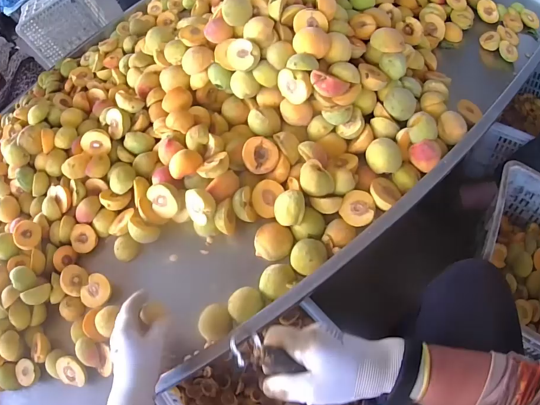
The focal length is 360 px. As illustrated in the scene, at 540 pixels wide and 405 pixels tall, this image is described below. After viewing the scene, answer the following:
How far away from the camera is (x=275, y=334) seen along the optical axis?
349mm

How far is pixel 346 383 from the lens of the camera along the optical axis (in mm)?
307

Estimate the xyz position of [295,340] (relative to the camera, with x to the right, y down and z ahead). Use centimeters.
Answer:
(2.9, 12.9, 33.0)

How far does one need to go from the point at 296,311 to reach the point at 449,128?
18.23 inches

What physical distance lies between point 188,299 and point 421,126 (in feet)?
1.604

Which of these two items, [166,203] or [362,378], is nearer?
[362,378]

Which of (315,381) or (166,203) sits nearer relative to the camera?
(315,381)

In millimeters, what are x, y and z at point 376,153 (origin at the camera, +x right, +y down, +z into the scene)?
(181, -81, 589)

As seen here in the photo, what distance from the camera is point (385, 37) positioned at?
61.9 centimetres

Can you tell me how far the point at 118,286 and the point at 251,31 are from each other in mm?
530

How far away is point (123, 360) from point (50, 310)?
342 mm

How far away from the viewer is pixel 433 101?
2.004 feet

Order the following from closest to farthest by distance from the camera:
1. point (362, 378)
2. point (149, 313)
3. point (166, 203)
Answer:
point (362, 378) < point (149, 313) < point (166, 203)

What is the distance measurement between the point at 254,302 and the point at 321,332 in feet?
0.732

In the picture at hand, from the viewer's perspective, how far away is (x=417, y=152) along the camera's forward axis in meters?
0.573

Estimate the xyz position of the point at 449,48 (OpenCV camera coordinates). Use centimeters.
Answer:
(46.1, -36.6, 75.5)

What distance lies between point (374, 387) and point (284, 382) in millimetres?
91

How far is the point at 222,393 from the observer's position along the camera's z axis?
0.673 m

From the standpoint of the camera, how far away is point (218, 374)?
2.303 ft

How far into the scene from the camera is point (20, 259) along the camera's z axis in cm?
62.7

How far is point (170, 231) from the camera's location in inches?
25.20

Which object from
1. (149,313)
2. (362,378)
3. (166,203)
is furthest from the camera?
(166,203)
